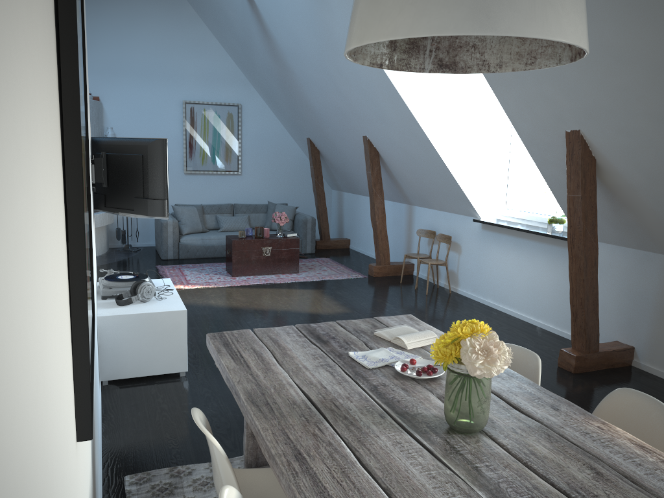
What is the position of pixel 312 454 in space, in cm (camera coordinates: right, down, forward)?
(-6, 61, 170)

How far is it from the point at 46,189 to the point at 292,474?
3.86ft

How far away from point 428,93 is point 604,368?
3.17m

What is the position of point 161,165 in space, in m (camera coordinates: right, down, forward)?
(-1.32, -0.65, 4.45)

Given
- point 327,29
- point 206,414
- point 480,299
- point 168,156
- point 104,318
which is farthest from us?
point 168,156

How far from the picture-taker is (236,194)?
1005 cm

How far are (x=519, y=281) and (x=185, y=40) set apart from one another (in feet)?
21.7

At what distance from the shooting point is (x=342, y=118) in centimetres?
766

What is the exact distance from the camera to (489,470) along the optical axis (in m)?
1.64

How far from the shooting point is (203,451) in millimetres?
3199

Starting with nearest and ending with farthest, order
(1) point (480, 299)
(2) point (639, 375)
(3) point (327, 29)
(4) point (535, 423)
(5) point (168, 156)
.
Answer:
(4) point (535, 423), (2) point (639, 375), (3) point (327, 29), (1) point (480, 299), (5) point (168, 156)

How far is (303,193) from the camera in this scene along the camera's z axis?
10501mm

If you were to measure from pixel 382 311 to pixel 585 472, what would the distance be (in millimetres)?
4462

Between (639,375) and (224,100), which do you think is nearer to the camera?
(639,375)

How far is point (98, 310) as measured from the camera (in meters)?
4.08

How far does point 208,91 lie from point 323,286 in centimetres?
441

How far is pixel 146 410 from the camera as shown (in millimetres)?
3683

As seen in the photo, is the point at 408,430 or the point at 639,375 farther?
the point at 639,375

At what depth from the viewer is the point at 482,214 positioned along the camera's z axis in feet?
21.4

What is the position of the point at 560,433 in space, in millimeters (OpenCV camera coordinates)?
(744, 601, 1872)

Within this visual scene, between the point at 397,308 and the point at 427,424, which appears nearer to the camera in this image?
the point at 427,424

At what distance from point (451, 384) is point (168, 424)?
2.26m

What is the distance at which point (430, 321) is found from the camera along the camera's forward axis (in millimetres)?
5797
